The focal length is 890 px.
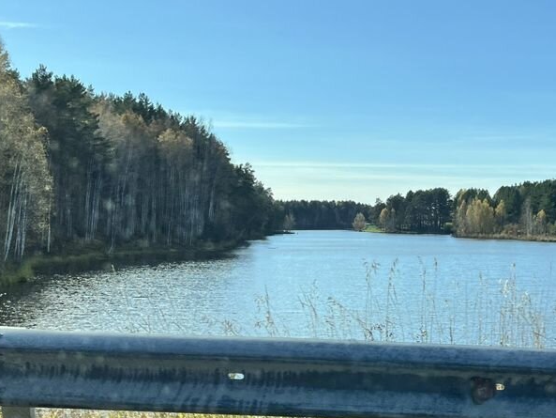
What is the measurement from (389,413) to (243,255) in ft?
124

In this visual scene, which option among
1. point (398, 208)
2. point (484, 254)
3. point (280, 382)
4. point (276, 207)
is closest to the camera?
point (280, 382)

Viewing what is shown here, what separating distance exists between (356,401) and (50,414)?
7.52 feet

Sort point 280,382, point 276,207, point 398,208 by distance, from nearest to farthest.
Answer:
point 280,382 → point 398,208 → point 276,207

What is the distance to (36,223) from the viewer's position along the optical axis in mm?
31319

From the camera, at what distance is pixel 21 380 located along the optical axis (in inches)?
150

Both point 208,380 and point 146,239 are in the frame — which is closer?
point 208,380

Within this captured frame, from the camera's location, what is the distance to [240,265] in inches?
1194

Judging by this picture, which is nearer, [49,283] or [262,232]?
[49,283]

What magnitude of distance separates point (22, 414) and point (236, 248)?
4908cm

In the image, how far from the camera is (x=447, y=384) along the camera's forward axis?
3.47 m

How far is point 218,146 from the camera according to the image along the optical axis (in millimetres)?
54467

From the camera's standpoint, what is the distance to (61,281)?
2657 centimetres

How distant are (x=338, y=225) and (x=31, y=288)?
121 feet

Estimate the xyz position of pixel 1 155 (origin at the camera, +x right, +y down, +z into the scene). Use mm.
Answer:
(-8370, -1624, 28109)

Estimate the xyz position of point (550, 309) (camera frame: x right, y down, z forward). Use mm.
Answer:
(2044, 754, 6515)

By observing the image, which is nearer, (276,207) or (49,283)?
(49,283)

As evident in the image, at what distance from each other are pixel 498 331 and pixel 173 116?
51.9m

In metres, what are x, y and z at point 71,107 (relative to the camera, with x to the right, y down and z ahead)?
(-9.38, -4.64, 41.99)

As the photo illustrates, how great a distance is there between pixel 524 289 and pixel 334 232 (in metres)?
52.2

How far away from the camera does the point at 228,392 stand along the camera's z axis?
362 cm

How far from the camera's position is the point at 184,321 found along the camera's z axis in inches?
321

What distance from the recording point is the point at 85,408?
12.2 feet
